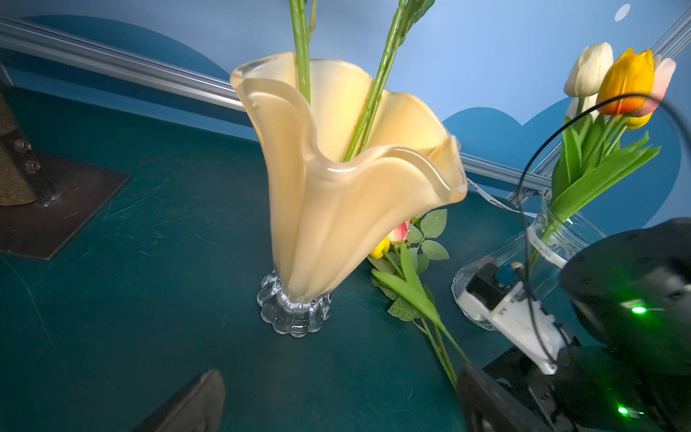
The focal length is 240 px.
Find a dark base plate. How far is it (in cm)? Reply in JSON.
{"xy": [82, 183], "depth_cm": 28.7}
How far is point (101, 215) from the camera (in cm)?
27.5
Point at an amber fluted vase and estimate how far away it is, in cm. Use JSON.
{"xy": [339, 203], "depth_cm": 13.1}
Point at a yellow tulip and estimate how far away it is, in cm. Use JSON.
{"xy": [629, 77], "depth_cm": 20.0}
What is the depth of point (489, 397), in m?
0.079
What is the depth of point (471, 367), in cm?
9.2
